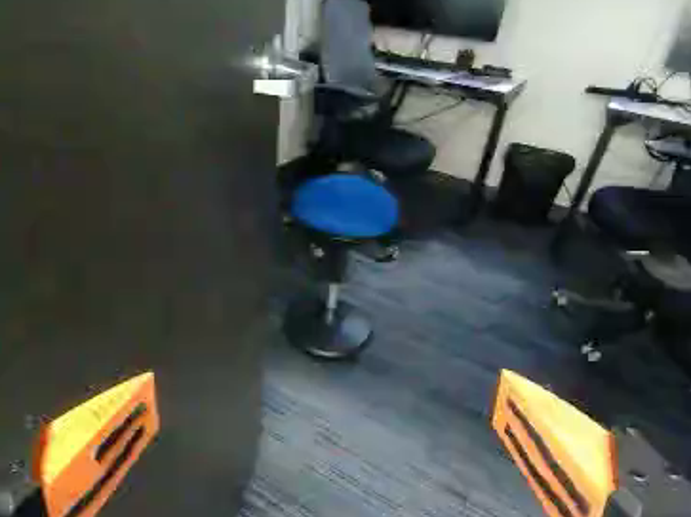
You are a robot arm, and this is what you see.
<question>Could you estimate how far the blue stool at pixel x=345, y=210 is from the camera in m? Answer in JSON.</question>
<answer>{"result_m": 1.33}</answer>
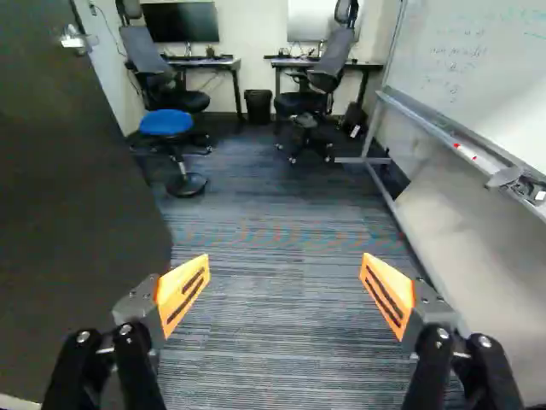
<question>Could you estimate how far the stool at pixel x=166, y=123 is from the camera in m? Answer in JSON.</question>
<answer>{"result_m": 1.30}</answer>
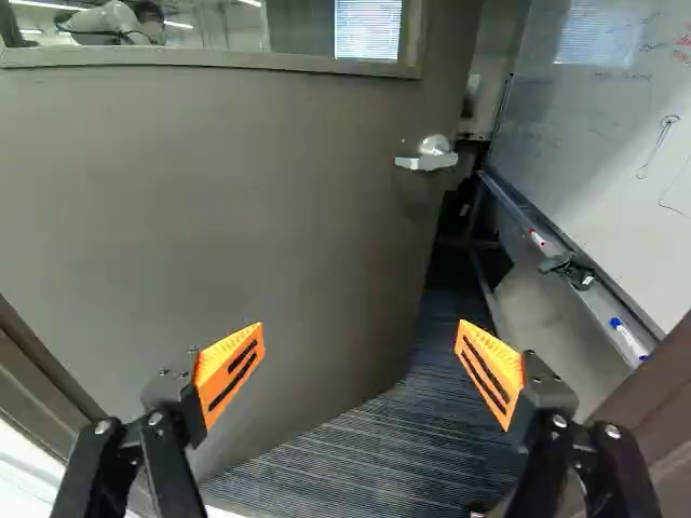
<question>Could you estimate how far the whiteboard at pixel x=605, y=139 is from the camera in m? Answer in JSON.</question>
<answer>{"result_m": 0.79}</answer>
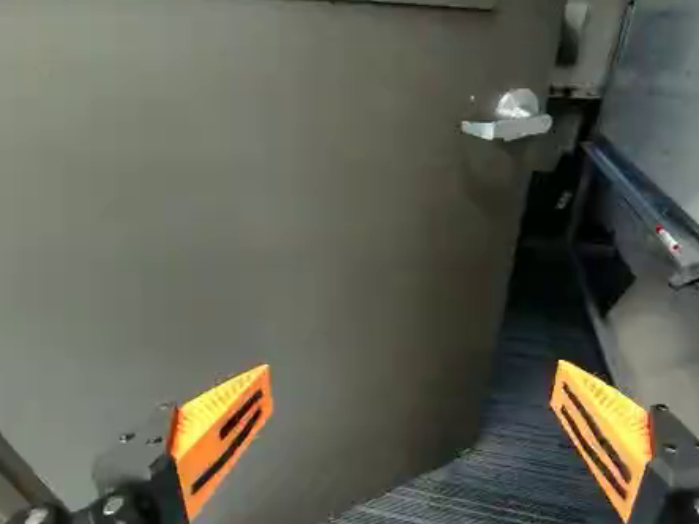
<question>Could you estimate how far the silver metal lever handle at pixel x=510, y=128 is from the camera in m? Answer in JSON.</question>
<answer>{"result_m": 0.57}</answer>
